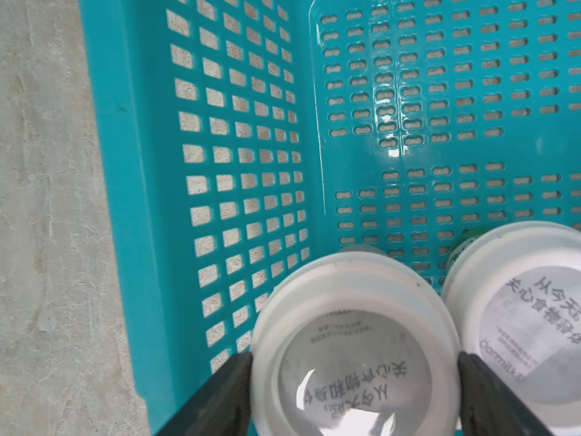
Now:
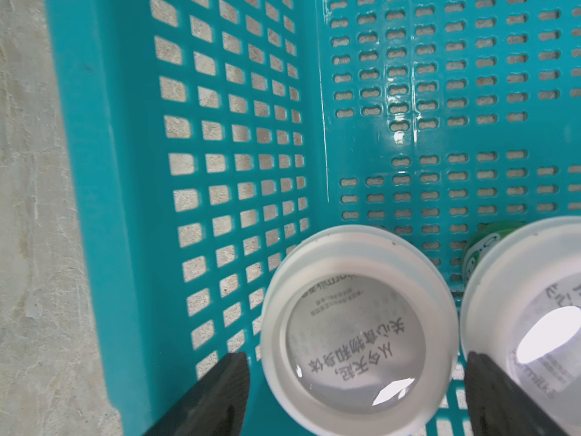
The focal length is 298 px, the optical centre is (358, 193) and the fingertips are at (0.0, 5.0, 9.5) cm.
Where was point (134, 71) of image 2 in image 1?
[159, 109]
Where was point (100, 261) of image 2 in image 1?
[131, 269]
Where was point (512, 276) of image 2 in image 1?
[481, 273]
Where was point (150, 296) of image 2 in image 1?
[173, 298]
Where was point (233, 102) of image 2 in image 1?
[239, 128]
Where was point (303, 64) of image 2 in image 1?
[300, 89]
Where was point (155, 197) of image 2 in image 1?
[175, 214]
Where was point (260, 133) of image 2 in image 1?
[262, 154]
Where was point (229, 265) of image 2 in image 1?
[237, 272]
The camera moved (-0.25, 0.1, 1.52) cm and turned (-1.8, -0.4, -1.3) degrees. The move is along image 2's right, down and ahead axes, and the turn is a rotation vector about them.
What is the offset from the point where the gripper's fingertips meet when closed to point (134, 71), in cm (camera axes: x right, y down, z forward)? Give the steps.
In image 1: (159, 109)
Lens distortion: small
With the camera's turn undone = (159, 109) rotated by (1.8, 0.4, 1.3) degrees = (162, 95)
Shift in x = 162 - 134 = 28 px
Pixels from centre = 162 - 358 = -196 px
Depth = (focal length * move right - pixels from centre * move ahead) / shift = (298 * (-0.25) - (-196) * 1.52) / 28 = (-74.5 - (-297.92)) / 28 = 223.42 / 28 = 8.0 cm
Right of the camera: about -6.0 cm
Down from the camera: about -3.1 cm
From the fingertips = (right, down, depth) - fingertips = (-6.0, -3.1, 8.0) - (0.0, 5.0, 9.5) = (-6.0, -8.1, -1.5) cm
Would closing now pinch that exact spot? no
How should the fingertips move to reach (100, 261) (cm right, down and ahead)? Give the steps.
In image 1: (131, 269)
Lens distortion: small
With the camera's turn undone = (131, 269) rotated by (1.8, 0.4, 1.3) degrees = (134, 254)
Shift in x = 134 - 100 = 34 px
Pixels from centre = 134 - 358 = -224 px
Depth = (focal length * move right - pixels from centre * move ahead) / shift = (298 * (-0.25) - (-224) * 1.52) / 34 = (-74.5 - (-340.48)) / 34 = 265.98 / 34 = 7.8 cm
Right of the camera = (x - centre x) * depth / focal length = (100 - 358) * 7.8 / 298 = -6.8 cm
Down from the camera = (y - centre y) * depth / focal length = (261 - 193) * 7.8 / 298 = 1.8 cm
From the fingertips = (right, down, depth) - fingertips = (-6.8, 1.8, 7.8) - (0.0, 5.0, 9.5) = (-6.8, -3.2, -1.7) cm
Would closing now pinch that exact spot? no
